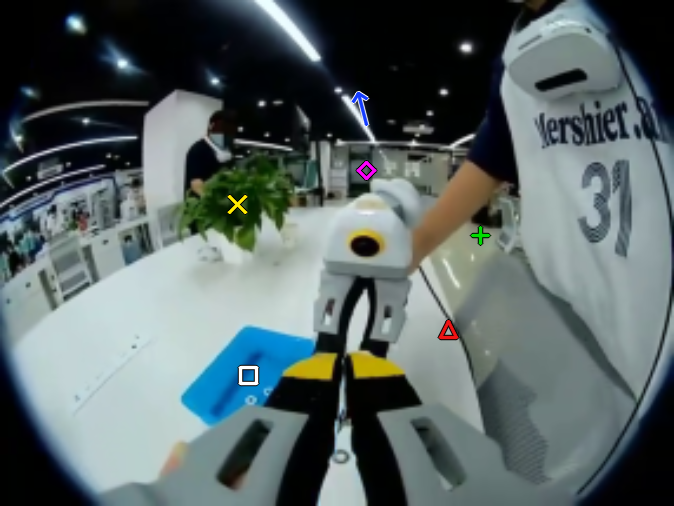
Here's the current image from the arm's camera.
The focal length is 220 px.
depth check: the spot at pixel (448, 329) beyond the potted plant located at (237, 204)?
No
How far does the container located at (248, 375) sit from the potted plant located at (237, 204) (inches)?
Approximately 16.2in
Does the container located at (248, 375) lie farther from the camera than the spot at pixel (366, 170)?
No
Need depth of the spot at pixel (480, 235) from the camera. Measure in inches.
Approximately 146.2in
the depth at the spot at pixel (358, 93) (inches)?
Approximately 133.0in
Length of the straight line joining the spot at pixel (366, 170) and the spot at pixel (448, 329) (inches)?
Approximately 221.4in
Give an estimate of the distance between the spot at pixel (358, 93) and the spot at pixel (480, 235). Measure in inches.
Approximately 141.4in
